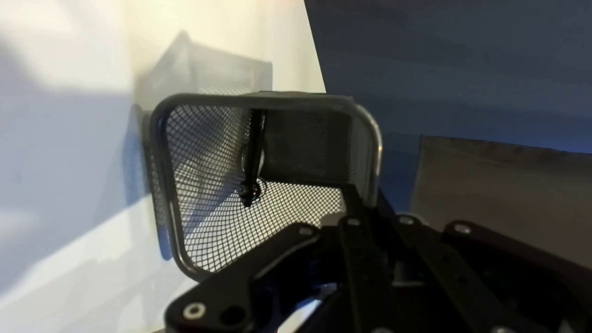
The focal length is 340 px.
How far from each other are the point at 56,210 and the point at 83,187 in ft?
0.043

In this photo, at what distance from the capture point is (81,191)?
0.459ft

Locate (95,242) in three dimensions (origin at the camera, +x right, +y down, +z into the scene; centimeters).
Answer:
(-9.0, 3.3, 15.1)

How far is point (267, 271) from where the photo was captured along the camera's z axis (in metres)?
0.099

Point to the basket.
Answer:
(259, 100)

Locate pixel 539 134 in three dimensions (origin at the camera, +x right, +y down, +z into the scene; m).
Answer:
(0.546, -0.076, 0.770)

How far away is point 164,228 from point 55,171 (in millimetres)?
70

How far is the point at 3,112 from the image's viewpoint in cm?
10.9

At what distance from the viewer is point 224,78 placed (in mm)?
214

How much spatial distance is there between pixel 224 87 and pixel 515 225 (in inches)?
24.30

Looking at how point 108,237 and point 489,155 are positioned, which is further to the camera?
point 489,155

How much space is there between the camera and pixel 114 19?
0.138m

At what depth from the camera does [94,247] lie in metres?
0.151

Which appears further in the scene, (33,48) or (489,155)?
(489,155)

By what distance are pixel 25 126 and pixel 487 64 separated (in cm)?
88.8

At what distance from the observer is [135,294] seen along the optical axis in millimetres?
180

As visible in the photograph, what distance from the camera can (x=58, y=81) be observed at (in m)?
0.123
